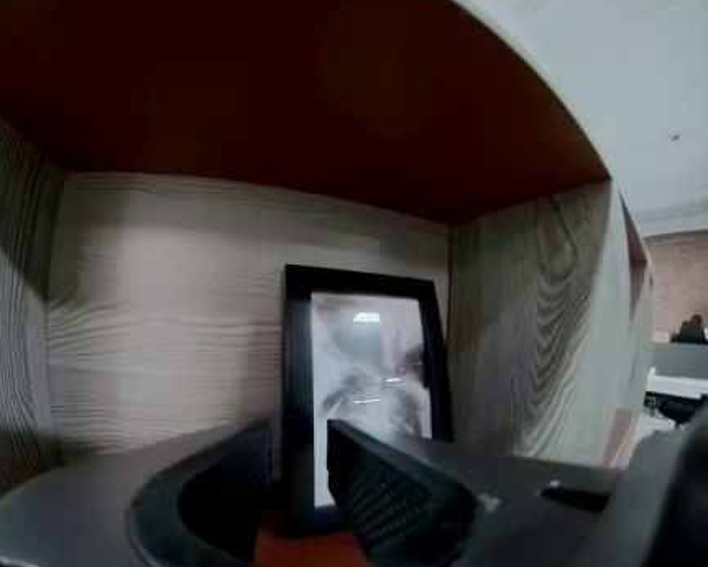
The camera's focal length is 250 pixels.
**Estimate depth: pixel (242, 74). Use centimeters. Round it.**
7 cm

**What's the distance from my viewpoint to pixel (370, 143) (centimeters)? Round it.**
11 cm

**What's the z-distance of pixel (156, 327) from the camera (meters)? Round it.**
0.11 m

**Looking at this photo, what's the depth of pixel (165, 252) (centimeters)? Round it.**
12 cm

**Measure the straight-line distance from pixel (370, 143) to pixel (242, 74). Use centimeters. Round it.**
6 cm

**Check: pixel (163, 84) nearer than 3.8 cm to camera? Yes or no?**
no

